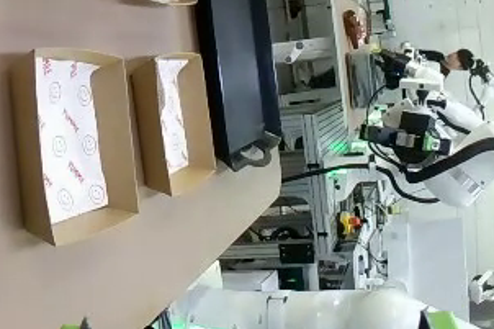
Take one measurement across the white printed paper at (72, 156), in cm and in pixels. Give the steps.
Actual size ~ 13.3 cm
Edge pixels: (65, 59), (77, 215)
Size in pixels = sqrt((77 - 65)**2 + (215 - 59)**2) = 156 px
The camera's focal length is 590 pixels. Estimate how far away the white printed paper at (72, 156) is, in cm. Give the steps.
Distance = focal length * actual size / size in pixels = 590 * 13.3 / 156 = 50.3 cm
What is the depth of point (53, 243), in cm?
40.8
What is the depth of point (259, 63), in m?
1.013
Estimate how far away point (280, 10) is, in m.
3.627
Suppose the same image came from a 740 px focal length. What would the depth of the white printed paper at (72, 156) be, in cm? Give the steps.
Distance = focal length * actual size / size in pixels = 740 * 13.3 / 156 = 63.1 cm
